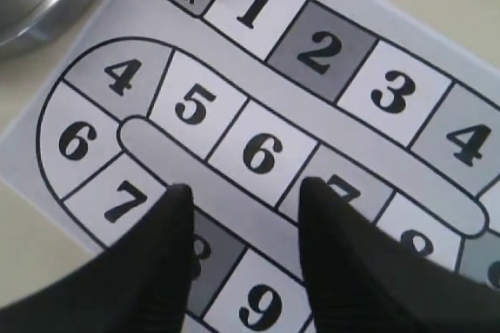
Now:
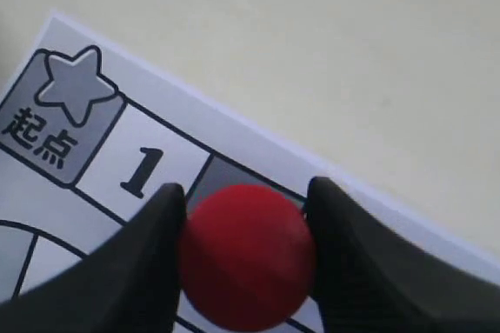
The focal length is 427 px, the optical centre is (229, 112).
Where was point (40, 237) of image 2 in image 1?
[176, 52]
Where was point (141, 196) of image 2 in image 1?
[251, 27]
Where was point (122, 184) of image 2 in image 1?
[238, 18]
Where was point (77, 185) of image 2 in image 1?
[204, 16]
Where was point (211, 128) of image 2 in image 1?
out of view
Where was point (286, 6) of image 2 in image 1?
out of view
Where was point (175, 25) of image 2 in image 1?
out of view
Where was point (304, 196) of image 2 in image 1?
[378, 33]
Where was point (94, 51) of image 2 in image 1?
out of view
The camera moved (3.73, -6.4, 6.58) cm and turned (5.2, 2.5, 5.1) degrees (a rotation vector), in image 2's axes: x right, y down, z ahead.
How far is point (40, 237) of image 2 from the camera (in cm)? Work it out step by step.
Match in image 1: (176, 52)
Lens distortion: small
With the camera's turn undone = (176, 52) rotated by (-5.2, -2.5, -5.1) degrees = (154, 97)
Parallax in y = 97 - 237 = -140 px
Pixels from centre = 97 - 112 = -15 px
Depth = (focal length * move down - pixels from centre * move ahead) / parallax = (427 * (-6.4) - (-15) * 6.58) / (-140) = (-2732.8 - (-98.7)) / (-140) = -2634.1 / (-140) = 18.8 cm
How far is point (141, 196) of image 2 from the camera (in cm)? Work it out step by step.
Match in image 1: (251, 27)
Lens distortion: small
With the camera's turn undone = (251, 27) rotated by (-5.2, -2.5, -5.1) degrees = (226, 66)
Parallax in y = 66 - 196 = -130 px
Pixels from centre = 66 - 112 = -46 px
Depth = (focal length * move down - pixels from centre * move ahead) / parallax = (427 * (-6.4) - (-46) * 6.58) / (-130) = (-2732.8 - (-302.68)) / (-130) = -2430.12 / (-130) = 18.7 cm
